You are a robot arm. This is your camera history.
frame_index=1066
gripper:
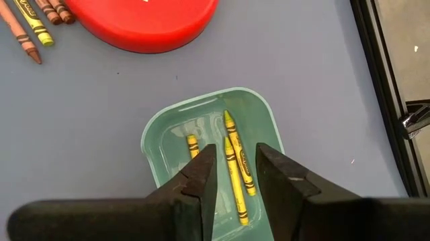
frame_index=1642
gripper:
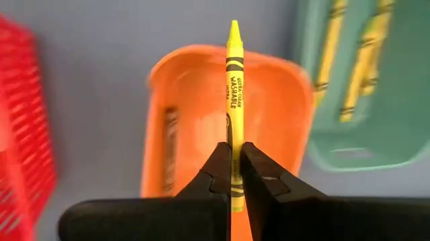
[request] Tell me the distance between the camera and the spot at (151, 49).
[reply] around 16.9cm
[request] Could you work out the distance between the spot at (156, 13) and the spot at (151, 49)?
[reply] around 2.6cm
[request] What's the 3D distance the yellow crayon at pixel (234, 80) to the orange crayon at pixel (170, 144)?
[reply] around 10.0cm
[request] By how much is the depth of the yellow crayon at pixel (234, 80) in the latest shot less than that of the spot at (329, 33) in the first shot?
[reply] 16.7cm
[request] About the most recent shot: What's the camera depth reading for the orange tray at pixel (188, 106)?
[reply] around 18.3cm
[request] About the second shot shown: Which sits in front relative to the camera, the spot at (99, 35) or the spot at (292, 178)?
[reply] the spot at (292, 178)
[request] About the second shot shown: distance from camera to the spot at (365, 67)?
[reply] around 19.1cm
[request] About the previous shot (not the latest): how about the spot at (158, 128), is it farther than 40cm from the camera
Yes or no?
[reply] no
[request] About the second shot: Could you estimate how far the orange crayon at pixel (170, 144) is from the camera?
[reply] around 18.1cm
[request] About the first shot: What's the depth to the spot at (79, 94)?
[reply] around 19.1cm
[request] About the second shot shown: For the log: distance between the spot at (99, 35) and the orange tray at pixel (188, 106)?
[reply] around 8.5cm
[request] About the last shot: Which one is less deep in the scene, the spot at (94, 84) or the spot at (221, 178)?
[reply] the spot at (221, 178)
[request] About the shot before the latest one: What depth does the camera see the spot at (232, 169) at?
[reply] around 21.6cm
